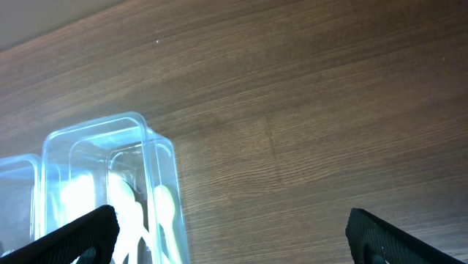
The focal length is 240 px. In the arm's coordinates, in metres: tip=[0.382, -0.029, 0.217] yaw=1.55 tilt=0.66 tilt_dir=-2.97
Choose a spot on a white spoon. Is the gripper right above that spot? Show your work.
White spoon: at (164, 202)
Going straight down, the gripper lands at: (257, 194)
Error right in the image ~ -0.130 m
Error up in the image ~ -0.012 m
Image right, in the arm's axes = (cos(yaw), sin(yaw)) = (cos(1.55), sin(1.55)) = (0.021, 1.000)
Image up, in the arm's axes = (-sin(yaw), cos(yaw)) = (-1.000, 0.021)
Move = error right * image right + error up * image up = -0.130 * (0.021, 1.000) + (-0.012) * (-1.000, 0.021) = (0.009, -0.130) m
Goal = tip + move = (0.382, -0.029) + (0.009, -0.130) = (0.391, -0.159) m
Distance to move = sqrt(0.009**2 + (-0.130)**2) = 0.130 m
Lined up (within 0.02 m)? 0.130 >= 0.02, so no
